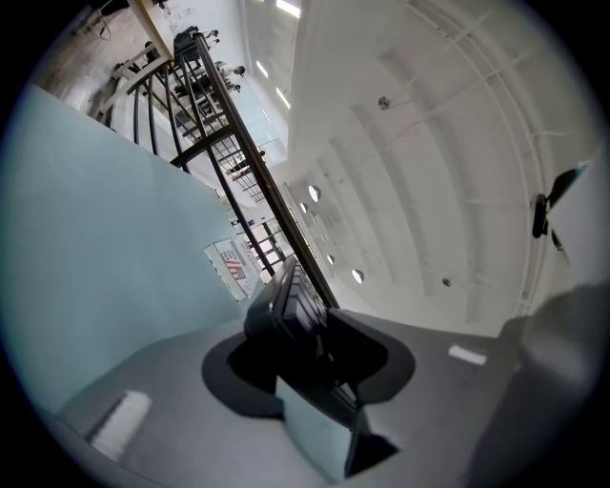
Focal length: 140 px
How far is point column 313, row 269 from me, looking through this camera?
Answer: 29.3 in
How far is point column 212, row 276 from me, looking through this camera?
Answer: 11.4 in
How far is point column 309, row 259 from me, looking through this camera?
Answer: 29.1 in
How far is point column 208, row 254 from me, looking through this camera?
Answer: 12.0 in
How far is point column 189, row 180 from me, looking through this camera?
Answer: 13.6 in
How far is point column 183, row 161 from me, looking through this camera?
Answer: 23.3 in
